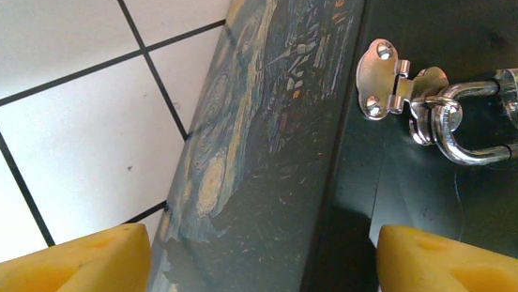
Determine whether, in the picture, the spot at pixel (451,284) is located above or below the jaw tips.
The spot at pixel (451,284) appears below the jaw tips in the picture.
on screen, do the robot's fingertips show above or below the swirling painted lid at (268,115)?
In the 2D image, the robot's fingertips are below the swirling painted lid at (268,115).
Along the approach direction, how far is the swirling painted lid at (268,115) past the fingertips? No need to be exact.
Close to 5cm.
